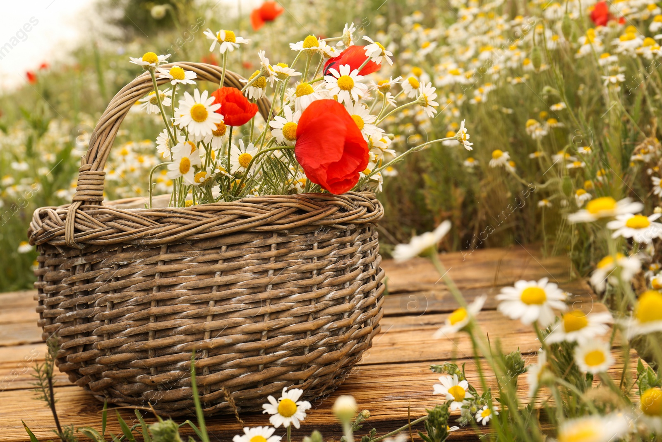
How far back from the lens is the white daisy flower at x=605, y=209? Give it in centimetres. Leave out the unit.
42.7
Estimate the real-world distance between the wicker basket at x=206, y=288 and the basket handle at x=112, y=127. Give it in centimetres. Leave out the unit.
17.1
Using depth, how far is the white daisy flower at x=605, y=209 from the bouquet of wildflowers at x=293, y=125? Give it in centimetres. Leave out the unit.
28.6
